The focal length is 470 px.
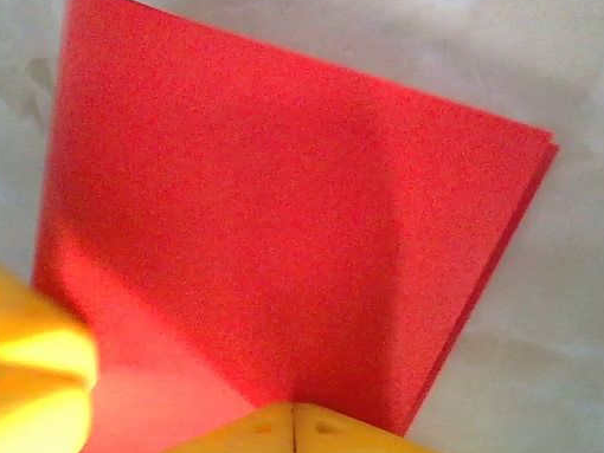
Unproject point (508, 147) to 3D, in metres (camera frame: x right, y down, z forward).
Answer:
(0.031, -0.012, 0.071)

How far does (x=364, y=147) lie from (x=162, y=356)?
2.68 inches

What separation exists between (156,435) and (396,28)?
0.343ft

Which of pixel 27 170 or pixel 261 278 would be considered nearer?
pixel 261 278

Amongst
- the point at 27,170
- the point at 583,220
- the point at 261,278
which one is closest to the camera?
the point at 583,220

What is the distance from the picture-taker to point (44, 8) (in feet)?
0.413

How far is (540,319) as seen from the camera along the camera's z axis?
0.070m

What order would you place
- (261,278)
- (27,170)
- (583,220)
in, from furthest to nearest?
(27,170) > (261,278) > (583,220)

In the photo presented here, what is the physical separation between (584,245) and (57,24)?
0.132 metres

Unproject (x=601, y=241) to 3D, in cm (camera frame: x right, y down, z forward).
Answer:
(4.2, 0.2, 6.6)

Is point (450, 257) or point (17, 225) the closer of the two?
point (450, 257)

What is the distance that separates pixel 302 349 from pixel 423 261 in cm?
2.9

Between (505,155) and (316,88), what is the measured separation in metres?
0.034

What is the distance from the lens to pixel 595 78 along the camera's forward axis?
0.066 metres

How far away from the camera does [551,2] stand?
69 mm

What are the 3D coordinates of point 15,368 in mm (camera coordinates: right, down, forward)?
(-51, 25, 80)

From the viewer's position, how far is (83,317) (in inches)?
4.82

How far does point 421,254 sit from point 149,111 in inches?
2.68

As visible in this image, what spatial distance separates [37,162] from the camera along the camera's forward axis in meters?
0.131

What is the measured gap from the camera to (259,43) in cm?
9.2

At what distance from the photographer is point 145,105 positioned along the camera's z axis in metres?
0.106

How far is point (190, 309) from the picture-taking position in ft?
0.338

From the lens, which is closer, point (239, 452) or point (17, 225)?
point (239, 452)
